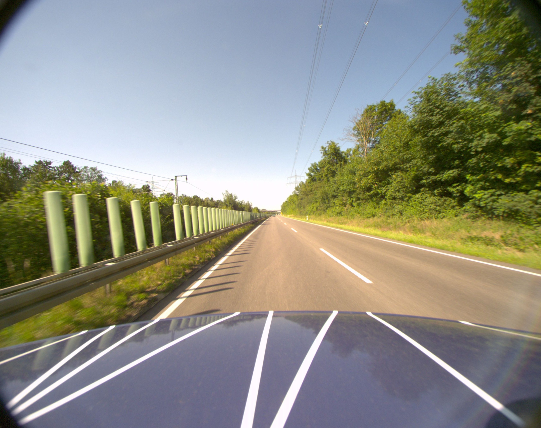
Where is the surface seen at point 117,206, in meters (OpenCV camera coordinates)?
(-5.90, -0.37, 7.27)

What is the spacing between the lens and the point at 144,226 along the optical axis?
7946 mm

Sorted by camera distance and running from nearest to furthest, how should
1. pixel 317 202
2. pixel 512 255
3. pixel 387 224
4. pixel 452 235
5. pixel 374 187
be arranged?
pixel 512 255, pixel 452 235, pixel 387 224, pixel 374 187, pixel 317 202

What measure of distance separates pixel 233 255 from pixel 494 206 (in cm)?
1171

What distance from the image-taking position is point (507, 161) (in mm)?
7724

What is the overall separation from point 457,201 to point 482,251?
218 inches

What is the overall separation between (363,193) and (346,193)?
15.6 feet

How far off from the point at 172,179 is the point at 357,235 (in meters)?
23.2

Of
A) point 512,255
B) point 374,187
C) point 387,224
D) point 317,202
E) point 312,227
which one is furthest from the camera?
point 317,202

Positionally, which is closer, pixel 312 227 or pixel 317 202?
pixel 312 227

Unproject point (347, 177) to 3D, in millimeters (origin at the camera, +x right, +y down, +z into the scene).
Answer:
(9305, -4707, 23377)

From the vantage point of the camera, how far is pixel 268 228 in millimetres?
22206

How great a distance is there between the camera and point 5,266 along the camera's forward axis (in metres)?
3.71

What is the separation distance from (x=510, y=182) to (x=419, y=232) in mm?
4176

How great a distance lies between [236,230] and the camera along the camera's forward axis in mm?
14841

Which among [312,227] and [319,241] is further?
[312,227]

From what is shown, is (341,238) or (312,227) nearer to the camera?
(341,238)

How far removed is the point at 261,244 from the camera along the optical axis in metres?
10.4

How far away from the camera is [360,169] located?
22468 mm

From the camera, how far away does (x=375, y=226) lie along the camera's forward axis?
1566 cm

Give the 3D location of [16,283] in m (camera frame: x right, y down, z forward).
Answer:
(-4.85, 1.28, 3.61)

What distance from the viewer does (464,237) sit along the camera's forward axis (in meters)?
8.54

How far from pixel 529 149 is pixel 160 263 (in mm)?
13587
